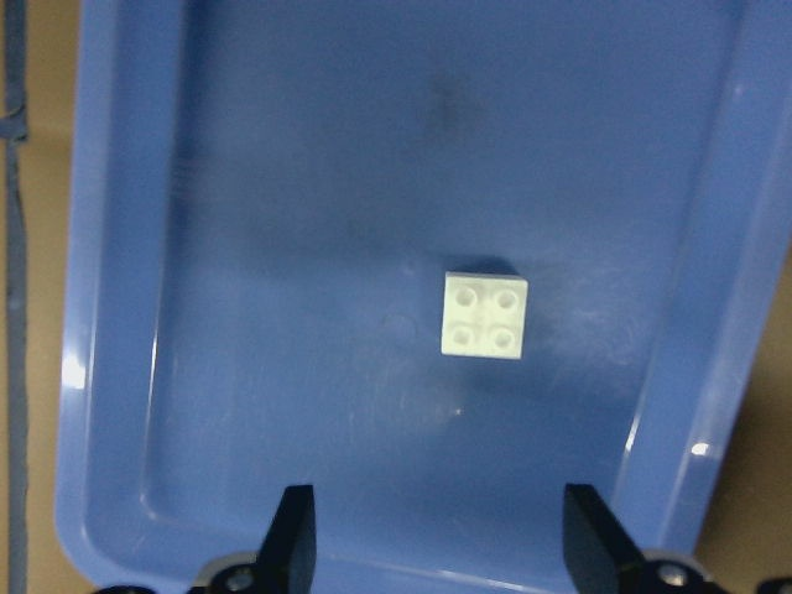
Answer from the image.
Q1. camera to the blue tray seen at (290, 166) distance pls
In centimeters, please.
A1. 25.1 cm

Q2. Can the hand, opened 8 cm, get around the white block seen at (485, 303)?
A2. Yes

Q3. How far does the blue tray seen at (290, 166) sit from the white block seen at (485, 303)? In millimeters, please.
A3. 104 mm

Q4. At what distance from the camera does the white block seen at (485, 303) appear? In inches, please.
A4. 9.2 in

